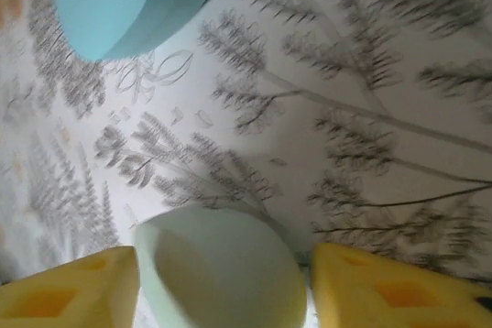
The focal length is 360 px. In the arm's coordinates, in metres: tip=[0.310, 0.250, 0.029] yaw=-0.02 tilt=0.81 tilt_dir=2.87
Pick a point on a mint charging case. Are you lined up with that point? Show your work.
Mint charging case: pixel (219, 290)
Spot straight below the gripper: (226, 261)
Error right in the picture ≈ 0.006 m
Error up in the picture ≈ -0.001 m
Picture right, in the arm's axes = (cos(yaw), sin(yaw)) = (cos(-0.02), sin(-0.02)) = (1.000, -0.020)
Picture up, in the arm's axes = (-sin(yaw), cos(yaw)) = (0.020, 1.000)
Move = error right × picture right + error up × picture up = 0.006 × (1.000, -0.020) + (-0.001) × (0.020, 1.000) = (0.006, -0.001) m
Goal = tip + move = (0.310, 0.250) + (0.006, -0.001) = (0.316, 0.249) m
Distance to move = √(0.006² + (-0.001)²) = 0.006 m
Lined up (within 0.02 m)? 0.006 < 0.02, so yes
